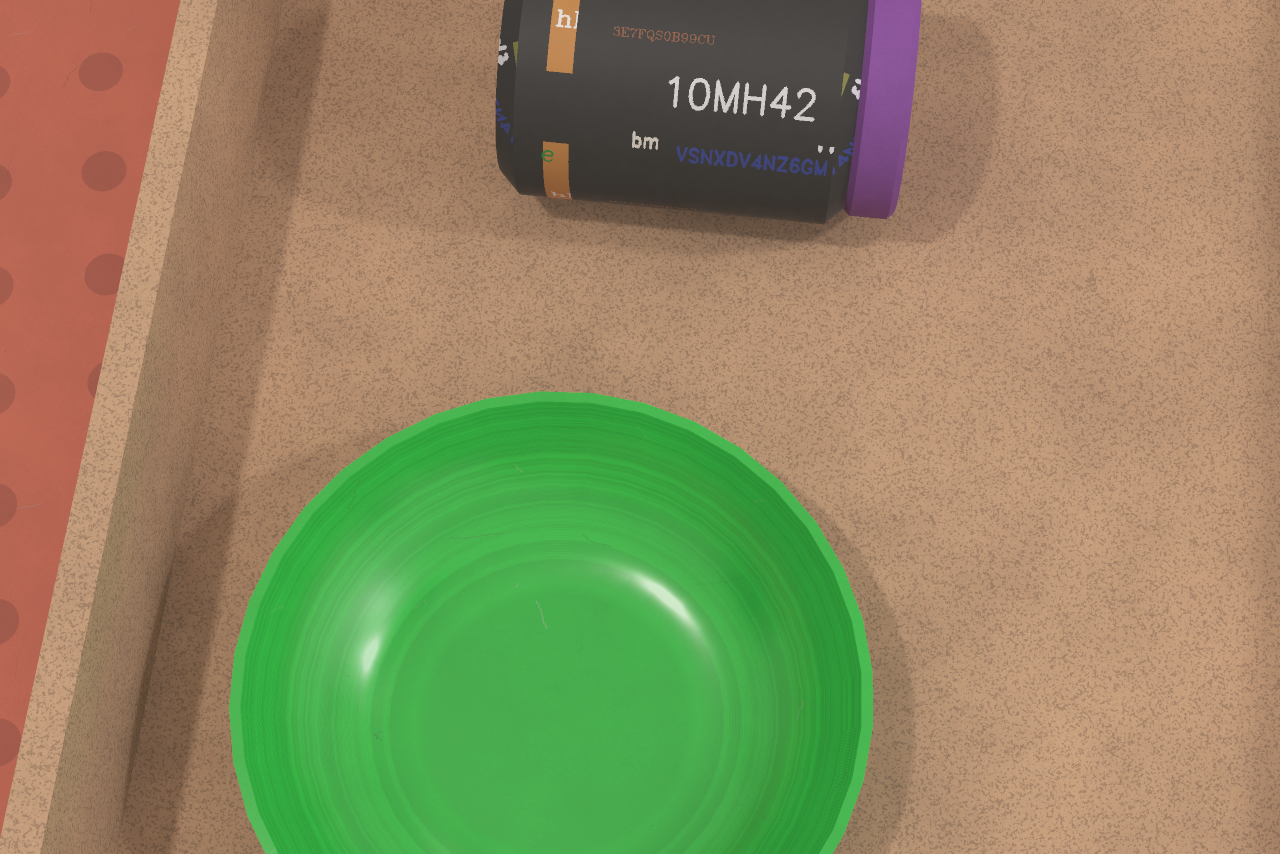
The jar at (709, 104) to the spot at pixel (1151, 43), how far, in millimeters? 171
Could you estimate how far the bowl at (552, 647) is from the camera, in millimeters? 640
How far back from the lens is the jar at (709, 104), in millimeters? 627
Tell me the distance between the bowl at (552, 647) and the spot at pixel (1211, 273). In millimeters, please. 232
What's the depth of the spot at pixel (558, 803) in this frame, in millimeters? 624
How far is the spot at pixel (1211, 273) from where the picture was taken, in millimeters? 685
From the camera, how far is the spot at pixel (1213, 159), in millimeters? 699
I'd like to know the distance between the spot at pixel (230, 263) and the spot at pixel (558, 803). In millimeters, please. 195
